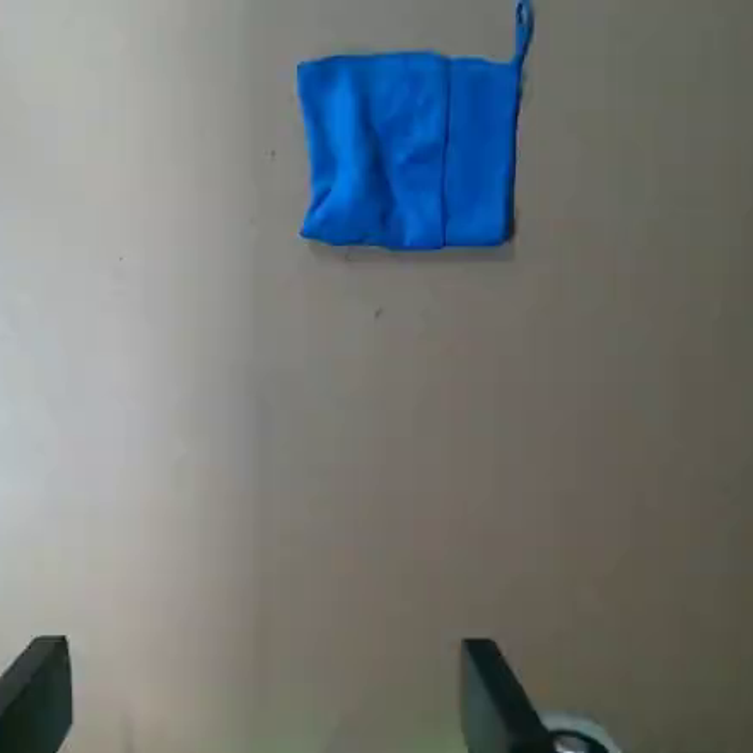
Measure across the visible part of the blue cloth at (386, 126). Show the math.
Physical size: about 16.8 cm
Endpoints: (305, 128), (515, 123)
Size in the image = sqrt((515 - 305)^2 + (128 - 123)^2) = 210 px
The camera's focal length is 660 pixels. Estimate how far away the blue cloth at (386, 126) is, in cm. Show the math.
Distance = focal length * physical size / size in the image = 660 * 16.8 / 210 = 52.8 cm
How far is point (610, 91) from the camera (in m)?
0.52
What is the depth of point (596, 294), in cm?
56.1
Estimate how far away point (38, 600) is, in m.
0.64
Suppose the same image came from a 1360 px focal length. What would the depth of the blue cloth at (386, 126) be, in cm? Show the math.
Distance = focal length * physical size / size in the image = 1360 * 16.8 / 210 = 108.8 cm
